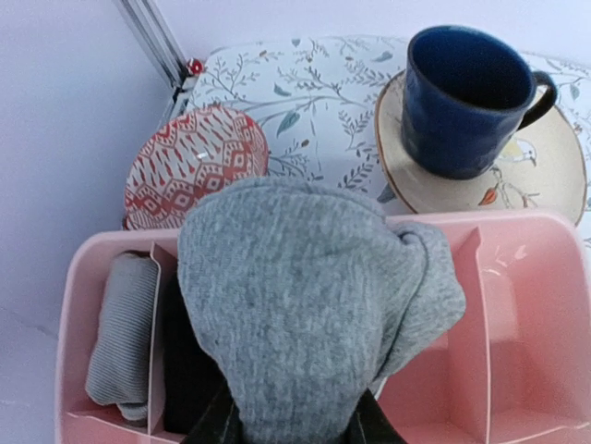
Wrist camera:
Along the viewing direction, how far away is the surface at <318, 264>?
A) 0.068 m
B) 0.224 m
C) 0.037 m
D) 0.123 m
A

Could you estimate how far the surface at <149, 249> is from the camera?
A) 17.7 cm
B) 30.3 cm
A

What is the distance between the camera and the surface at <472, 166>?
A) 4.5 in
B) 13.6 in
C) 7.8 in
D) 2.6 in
C

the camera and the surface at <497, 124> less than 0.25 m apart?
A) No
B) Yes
B

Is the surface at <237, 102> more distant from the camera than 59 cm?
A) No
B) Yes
A

